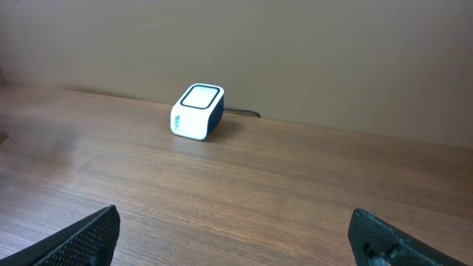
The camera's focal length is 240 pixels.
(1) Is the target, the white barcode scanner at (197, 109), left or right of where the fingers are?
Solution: Left
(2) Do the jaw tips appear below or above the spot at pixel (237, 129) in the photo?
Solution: Below
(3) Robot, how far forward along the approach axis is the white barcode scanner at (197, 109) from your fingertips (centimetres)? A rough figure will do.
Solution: 40 centimetres
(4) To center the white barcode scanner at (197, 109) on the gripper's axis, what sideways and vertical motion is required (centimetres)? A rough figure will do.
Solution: Left by 8 centimetres; down by 10 centimetres
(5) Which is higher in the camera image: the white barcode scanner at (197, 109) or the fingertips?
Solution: The white barcode scanner at (197, 109)
